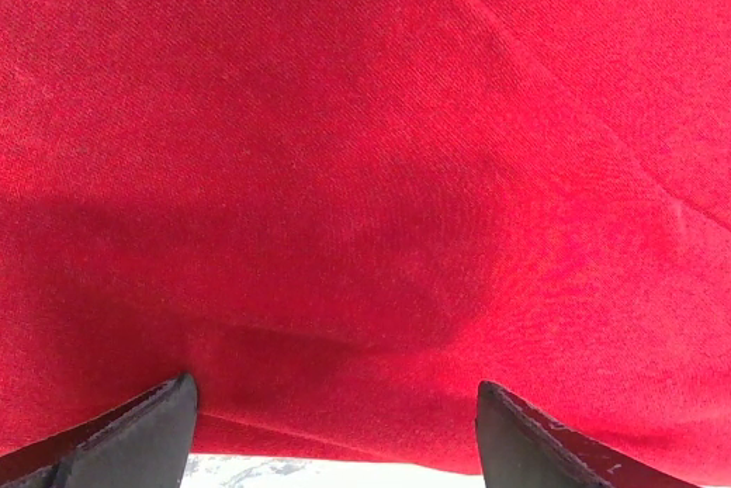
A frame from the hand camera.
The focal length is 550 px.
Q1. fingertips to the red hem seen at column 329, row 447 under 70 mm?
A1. Yes.

